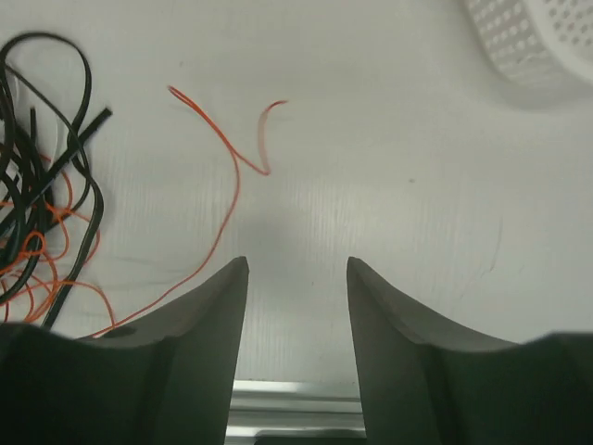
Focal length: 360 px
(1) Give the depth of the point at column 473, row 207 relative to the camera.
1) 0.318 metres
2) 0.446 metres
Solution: 1
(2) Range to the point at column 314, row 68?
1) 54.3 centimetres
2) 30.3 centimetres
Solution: 2
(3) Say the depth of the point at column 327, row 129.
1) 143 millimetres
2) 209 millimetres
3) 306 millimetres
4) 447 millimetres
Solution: 3
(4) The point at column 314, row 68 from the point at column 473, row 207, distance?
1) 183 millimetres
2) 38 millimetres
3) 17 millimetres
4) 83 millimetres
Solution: 1
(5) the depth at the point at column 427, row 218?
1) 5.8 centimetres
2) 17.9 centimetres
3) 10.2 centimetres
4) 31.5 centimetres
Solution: 4
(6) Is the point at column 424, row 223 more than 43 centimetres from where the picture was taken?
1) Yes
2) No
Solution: 2
